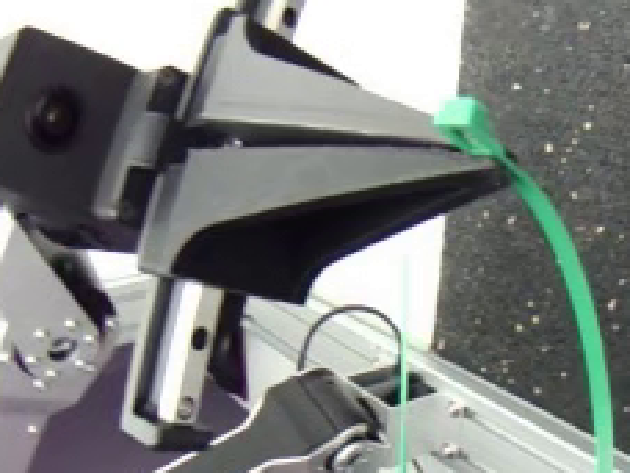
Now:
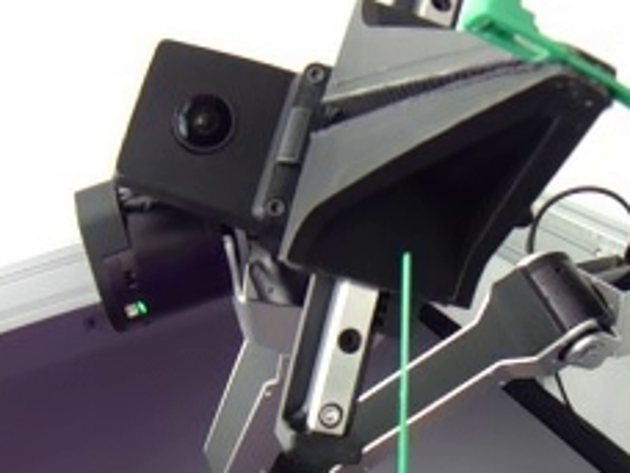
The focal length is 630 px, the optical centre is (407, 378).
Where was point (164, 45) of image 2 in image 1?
moved
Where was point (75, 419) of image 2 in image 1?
out of view
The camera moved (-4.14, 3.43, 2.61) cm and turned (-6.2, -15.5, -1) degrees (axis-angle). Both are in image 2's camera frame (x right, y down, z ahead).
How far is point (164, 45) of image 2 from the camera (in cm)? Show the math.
Match in image 1: it moved, so can't triangulate
Estimated depth ≈ 14.8 cm
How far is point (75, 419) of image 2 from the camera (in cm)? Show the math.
Match in image 1: out of view, so can't triangulate
Estimated depth ≈ 200.9 cm
